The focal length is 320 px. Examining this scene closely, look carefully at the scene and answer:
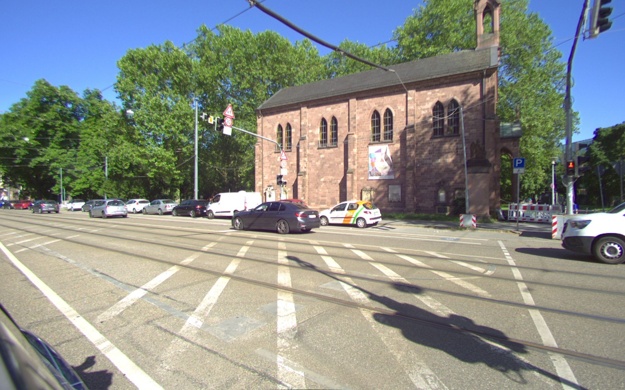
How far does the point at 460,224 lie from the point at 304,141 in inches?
605

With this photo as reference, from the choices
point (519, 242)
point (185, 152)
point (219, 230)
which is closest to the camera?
point (519, 242)

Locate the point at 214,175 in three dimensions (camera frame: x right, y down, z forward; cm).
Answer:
(-2114, -393, 7362)

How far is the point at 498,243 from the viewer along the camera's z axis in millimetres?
11861

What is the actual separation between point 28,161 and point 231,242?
53.7 metres

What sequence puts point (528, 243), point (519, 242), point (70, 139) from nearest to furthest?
1. point (528, 243)
2. point (519, 242)
3. point (70, 139)

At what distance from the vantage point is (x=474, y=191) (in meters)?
18.9

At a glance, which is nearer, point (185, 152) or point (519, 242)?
point (519, 242)

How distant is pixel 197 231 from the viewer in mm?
16025

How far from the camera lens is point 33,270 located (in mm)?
7092

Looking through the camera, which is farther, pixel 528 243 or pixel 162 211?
pixel 162 211

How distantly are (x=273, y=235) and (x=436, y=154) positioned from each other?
14.2m

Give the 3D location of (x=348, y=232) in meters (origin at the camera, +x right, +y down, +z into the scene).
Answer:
(2.02, 1.87, 16.20)

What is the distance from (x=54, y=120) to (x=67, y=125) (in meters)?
6.99

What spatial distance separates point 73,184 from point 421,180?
179 ft

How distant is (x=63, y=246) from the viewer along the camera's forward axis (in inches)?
424

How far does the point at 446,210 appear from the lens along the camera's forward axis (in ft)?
72.8

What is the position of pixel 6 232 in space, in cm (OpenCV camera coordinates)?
(-1469, 185, 1585)

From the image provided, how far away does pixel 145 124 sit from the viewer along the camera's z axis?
37772 millimetres

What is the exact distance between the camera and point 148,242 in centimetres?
1169

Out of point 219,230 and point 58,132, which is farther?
point 58,132

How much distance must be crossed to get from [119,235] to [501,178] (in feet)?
70.9

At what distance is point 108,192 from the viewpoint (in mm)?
48552
